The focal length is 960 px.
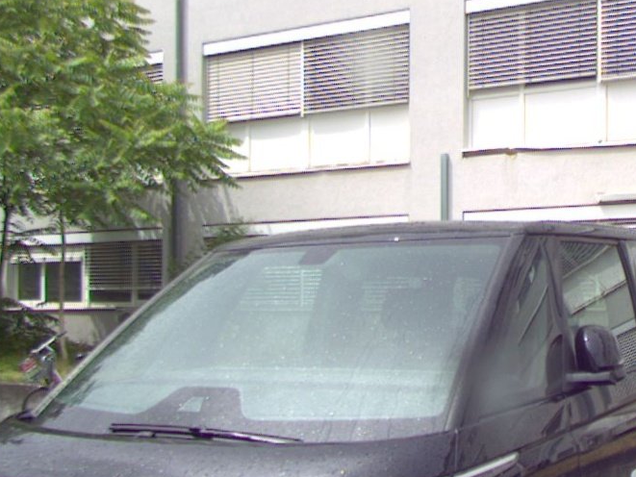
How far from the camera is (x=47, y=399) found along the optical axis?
3493mm

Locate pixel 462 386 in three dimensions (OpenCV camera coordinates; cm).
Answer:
(40, 40, 262)

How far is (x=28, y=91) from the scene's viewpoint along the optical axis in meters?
13.8

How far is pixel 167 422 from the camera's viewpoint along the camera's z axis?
2879mm

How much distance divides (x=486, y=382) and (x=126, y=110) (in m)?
13.3

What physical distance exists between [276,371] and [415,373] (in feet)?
2.13

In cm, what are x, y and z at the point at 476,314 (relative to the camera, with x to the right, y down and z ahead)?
(49, 23, 291)

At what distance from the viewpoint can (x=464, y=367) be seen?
270cm

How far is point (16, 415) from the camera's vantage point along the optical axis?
3366 millimetres

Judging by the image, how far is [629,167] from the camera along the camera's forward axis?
41.6 ft

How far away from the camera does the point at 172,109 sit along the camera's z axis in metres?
15.8

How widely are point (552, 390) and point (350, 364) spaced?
2.01 m

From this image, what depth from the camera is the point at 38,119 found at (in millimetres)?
13158

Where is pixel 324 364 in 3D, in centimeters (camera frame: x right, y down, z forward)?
(4, 59, 468)

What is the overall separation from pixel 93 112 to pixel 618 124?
23.2 feet

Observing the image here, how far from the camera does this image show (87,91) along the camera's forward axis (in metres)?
13.7

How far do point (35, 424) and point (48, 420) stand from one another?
1.7 inches
